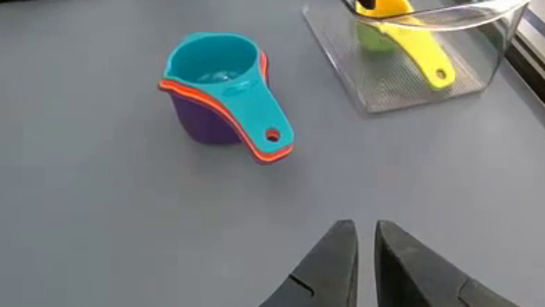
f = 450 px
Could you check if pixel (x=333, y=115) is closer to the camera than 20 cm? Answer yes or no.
no
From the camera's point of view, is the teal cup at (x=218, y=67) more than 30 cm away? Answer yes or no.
yes
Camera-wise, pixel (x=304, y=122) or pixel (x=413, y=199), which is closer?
pixel (x=413, y=199)
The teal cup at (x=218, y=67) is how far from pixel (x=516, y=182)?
26.7 cm
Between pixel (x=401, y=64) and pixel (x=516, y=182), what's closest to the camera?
pixel (x=516, y=182)
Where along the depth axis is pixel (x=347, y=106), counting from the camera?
44.2 cm
